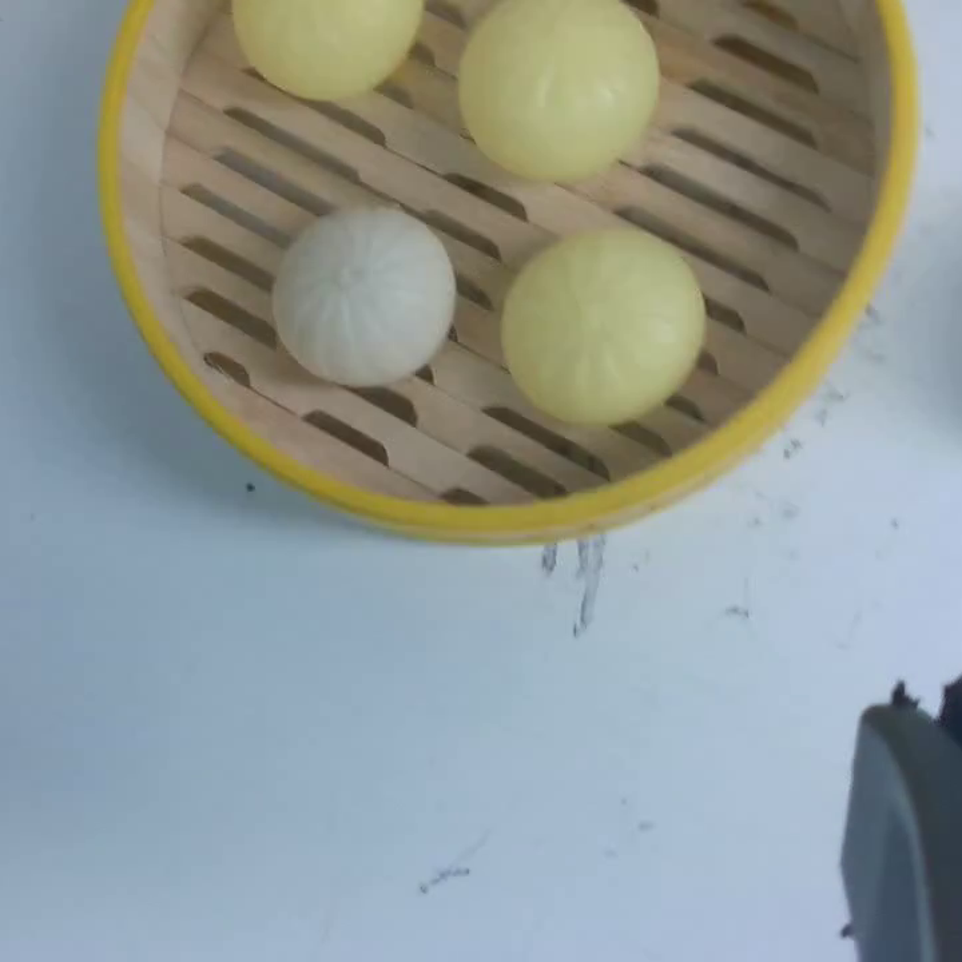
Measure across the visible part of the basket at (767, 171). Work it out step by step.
True size ≈ 21.2 cm
Opposite edges: (116, 271), (882, 271)
Apparent size = 882 - 116 = 766 px
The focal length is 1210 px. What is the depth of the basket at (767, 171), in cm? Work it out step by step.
Distance from the camera = focal length · true size / apparent size = 1210 · 21.2 / 766 = 33.5 cm
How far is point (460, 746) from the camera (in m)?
0.39
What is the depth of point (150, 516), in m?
0.42
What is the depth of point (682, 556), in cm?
38.0
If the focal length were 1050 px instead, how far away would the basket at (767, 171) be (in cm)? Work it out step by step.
Distance from the camera = focal length · true size / apparent size = 1050 · 21.2 / 766 = 29.1 cm
